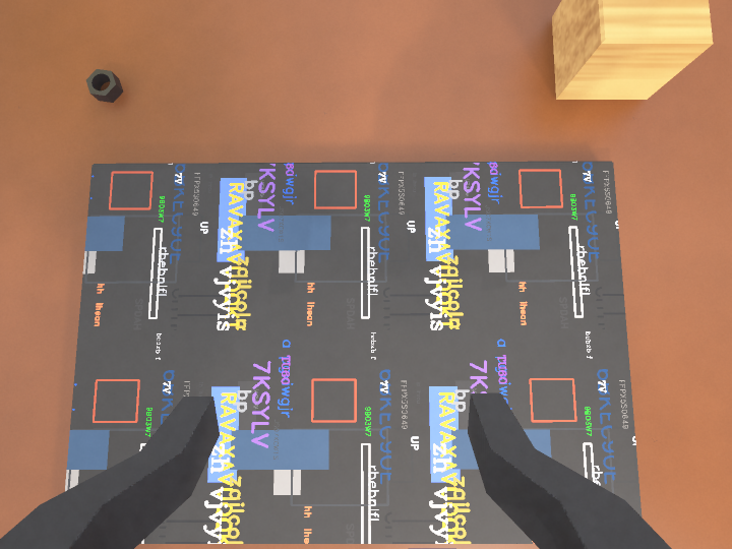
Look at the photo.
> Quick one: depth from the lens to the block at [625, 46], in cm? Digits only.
17.3
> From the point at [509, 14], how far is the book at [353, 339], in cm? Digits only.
17.9
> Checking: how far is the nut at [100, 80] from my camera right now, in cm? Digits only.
21.3
